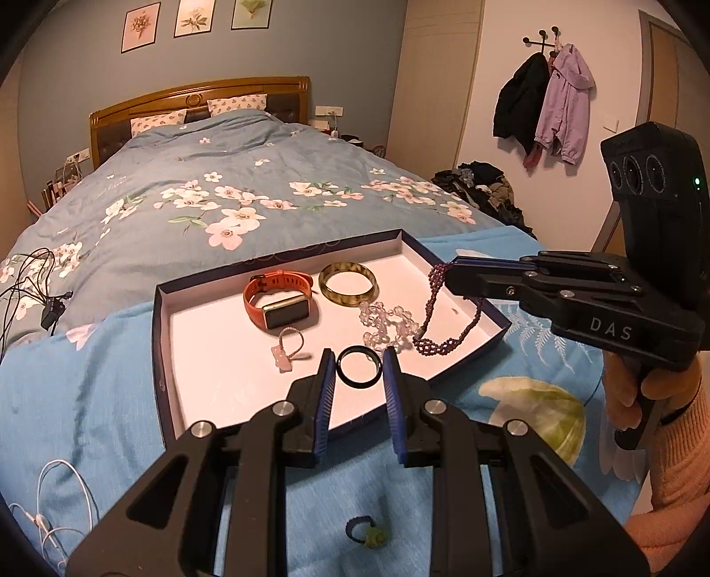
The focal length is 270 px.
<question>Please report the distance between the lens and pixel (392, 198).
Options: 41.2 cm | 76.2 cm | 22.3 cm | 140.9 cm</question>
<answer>76.2 cm</answer>
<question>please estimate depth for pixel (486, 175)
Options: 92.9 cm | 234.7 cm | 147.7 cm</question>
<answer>147.7 cm</answer>
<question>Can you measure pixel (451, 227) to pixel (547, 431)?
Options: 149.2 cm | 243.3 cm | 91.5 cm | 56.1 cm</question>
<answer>56.1 cm</answer>
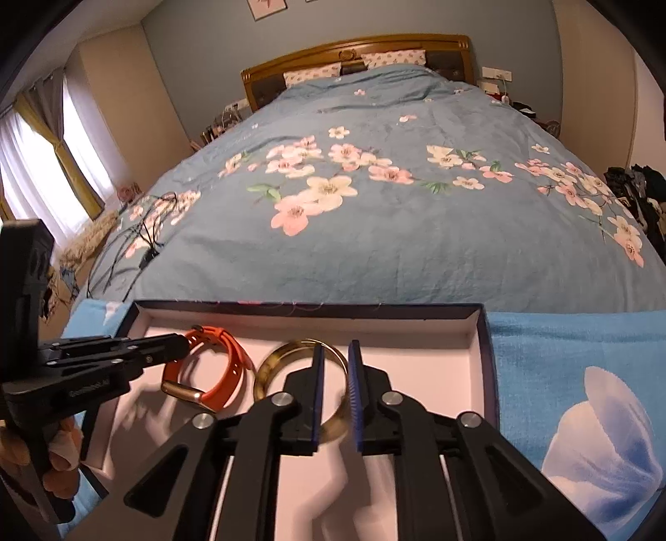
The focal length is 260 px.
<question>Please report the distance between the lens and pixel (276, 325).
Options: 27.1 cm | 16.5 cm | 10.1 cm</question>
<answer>16.5 cm</answer>
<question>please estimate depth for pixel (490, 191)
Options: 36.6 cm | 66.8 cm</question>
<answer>36.6 cm</answer>
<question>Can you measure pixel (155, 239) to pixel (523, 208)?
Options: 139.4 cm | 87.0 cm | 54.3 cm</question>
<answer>87.0 cm</answer>
